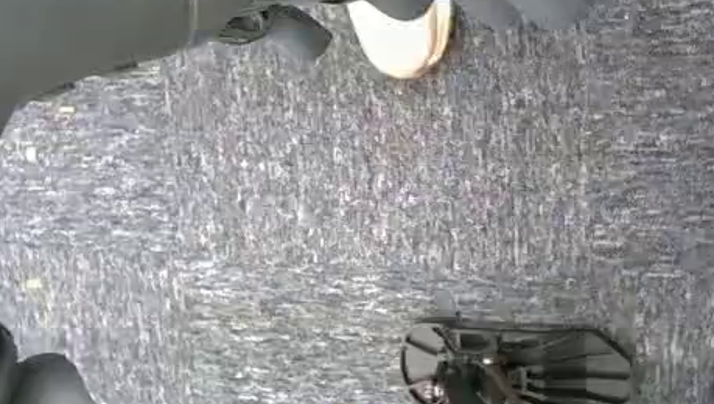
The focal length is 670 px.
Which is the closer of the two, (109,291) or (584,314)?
(584,314)

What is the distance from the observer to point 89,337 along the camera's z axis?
0.93 m

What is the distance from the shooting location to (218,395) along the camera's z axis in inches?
33.73

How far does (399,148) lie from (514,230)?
14.7 centimetres

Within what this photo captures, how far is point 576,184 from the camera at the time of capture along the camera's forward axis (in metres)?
0.63

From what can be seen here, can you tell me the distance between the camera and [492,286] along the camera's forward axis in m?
0.68

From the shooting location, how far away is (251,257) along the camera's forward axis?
0.80m

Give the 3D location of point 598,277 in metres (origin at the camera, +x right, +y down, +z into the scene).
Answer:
(0.236, 0.074, 0.637)

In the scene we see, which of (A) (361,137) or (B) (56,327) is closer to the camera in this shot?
(A) (361,137)

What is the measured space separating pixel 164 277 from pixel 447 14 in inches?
18.86

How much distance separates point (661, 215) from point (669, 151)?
0.06m

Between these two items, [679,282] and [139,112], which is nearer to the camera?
[679,282]

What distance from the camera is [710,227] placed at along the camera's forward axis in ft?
1.93

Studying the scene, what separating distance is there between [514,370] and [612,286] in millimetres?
131

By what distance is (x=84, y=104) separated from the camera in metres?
0.86

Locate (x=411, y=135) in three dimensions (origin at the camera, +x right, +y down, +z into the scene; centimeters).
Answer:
(5.8, -6.9, 69.0)

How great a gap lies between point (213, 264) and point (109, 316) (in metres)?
0.19

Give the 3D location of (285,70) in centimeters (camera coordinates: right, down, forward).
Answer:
(-7.7, -14.5, 73.7)

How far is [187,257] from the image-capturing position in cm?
83.6

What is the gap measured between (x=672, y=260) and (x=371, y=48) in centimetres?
35.8

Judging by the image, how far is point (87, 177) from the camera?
2.880 ft
